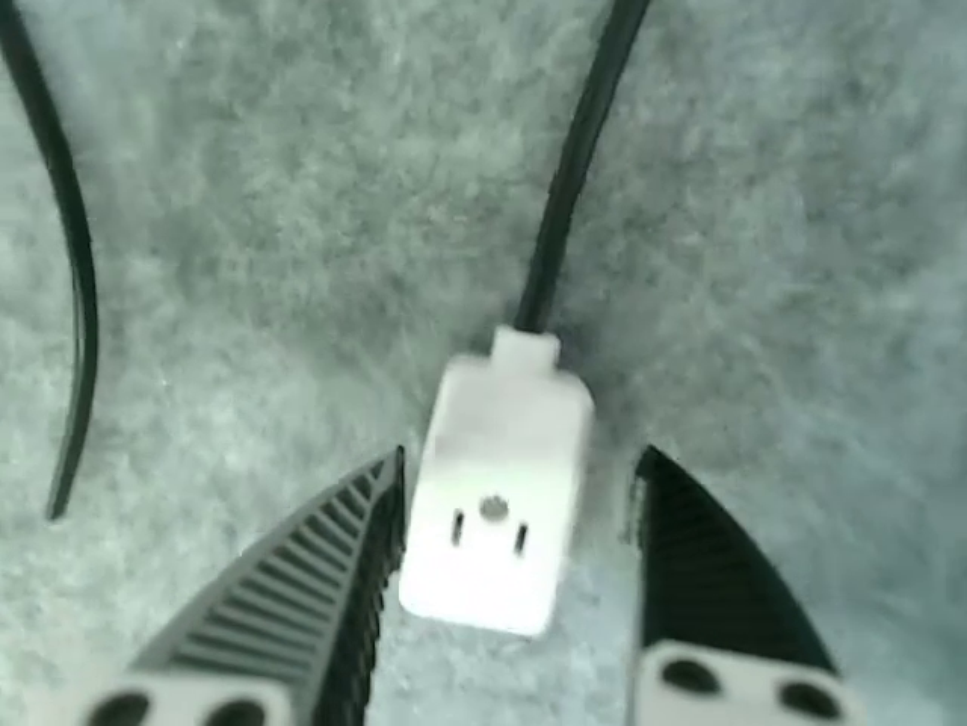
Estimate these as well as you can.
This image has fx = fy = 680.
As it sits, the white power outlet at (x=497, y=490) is 0.024 meters tall.
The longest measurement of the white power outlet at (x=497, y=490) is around 0.057 meters.
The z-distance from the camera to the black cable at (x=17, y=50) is 0.127 meters.
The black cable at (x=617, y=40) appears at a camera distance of 0.111 meters.
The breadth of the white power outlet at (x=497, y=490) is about 0.030 meters.
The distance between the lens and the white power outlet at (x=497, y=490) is 0.127 meters.
